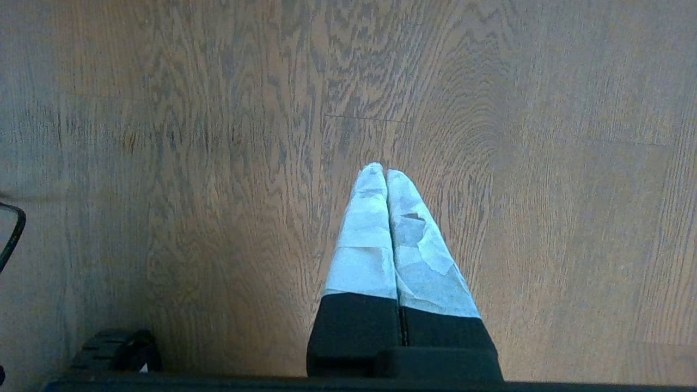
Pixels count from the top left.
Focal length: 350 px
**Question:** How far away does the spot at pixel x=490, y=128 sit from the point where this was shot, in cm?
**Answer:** That's 51.6 cm.

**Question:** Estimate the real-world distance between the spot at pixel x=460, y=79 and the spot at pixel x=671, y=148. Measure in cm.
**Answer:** Somewhere around 34.2 cm.

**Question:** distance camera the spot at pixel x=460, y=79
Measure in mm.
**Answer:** 504 mm, roughly.

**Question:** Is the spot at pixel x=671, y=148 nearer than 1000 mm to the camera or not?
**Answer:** Yes.

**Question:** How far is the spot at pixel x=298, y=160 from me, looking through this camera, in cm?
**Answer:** The depth is 52.3 cm.

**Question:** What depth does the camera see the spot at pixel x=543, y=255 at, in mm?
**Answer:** It's about 552 mm away.

